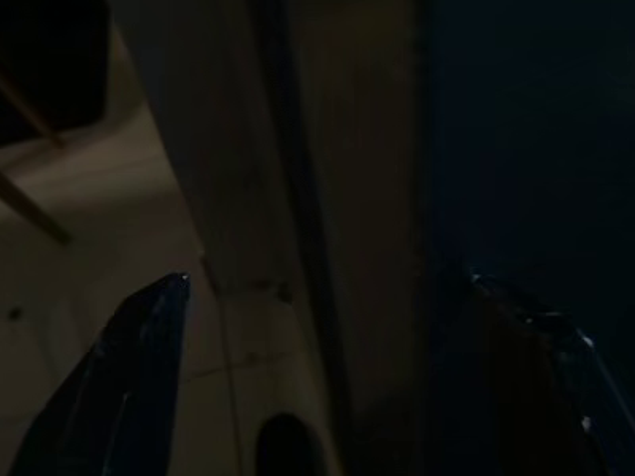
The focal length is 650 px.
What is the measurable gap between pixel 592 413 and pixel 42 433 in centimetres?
6.1

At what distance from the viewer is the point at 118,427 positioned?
72mm

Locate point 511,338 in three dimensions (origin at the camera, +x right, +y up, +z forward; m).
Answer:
(0.027, -0.014, 0.091)

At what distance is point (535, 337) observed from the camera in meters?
0.08

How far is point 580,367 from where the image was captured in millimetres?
78

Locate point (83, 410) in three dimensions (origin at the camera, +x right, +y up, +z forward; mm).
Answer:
(-27, -20, 74)

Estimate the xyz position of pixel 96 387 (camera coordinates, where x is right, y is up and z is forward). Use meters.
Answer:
(-0.026, -0.018, 0.077)

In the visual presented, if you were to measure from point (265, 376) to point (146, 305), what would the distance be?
0.88 m

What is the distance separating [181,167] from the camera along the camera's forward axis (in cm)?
89.0

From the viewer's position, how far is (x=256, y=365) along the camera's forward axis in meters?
0.95

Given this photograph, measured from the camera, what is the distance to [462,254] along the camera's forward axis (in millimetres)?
106

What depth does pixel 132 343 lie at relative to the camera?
0.08 m

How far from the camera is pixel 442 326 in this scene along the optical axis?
0.375 ft

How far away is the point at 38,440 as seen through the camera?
7.1 cm

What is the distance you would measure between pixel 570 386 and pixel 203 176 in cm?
85.0
